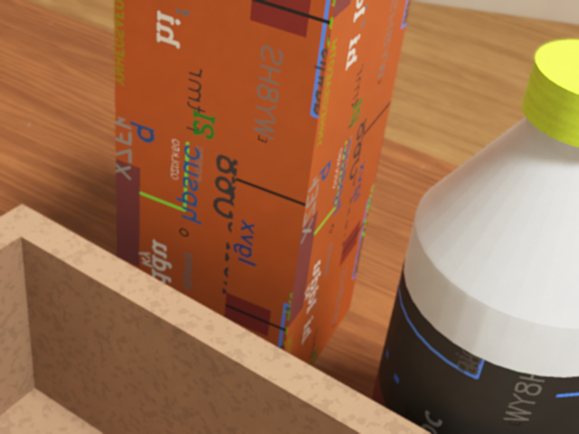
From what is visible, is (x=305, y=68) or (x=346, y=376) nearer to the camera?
(x=305, y=68)

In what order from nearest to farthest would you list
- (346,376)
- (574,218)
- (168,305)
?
(574,218) → (168,305) → (346,376)

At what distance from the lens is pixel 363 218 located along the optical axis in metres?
0.359

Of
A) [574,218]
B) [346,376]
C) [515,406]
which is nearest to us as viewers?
[574,218]

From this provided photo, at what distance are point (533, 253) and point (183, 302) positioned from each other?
109 millimetres

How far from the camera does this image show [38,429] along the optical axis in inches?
12.87

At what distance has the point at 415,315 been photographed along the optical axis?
0.252 m

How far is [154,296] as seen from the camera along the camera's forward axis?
28.2 centimetres

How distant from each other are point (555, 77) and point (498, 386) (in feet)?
0.264

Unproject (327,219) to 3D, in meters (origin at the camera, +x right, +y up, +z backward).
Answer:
(0.012, -0.001, -0.309)

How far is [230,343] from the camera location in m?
0.270

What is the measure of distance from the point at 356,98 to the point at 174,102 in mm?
57

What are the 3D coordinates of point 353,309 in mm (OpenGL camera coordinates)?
(27, -40, -397)

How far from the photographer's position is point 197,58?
10.59 inches

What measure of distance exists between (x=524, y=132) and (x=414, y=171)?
25.5 centimetres

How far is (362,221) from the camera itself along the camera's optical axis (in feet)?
1.182

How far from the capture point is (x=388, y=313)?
1.305 feet

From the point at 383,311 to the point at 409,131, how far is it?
1.631 m

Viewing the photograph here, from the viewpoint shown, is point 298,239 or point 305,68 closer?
point 305,68

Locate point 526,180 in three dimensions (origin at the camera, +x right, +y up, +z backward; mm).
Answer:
(58, 9, -226)

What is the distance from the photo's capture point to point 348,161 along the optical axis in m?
0.309

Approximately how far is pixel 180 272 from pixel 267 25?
103 millimetres
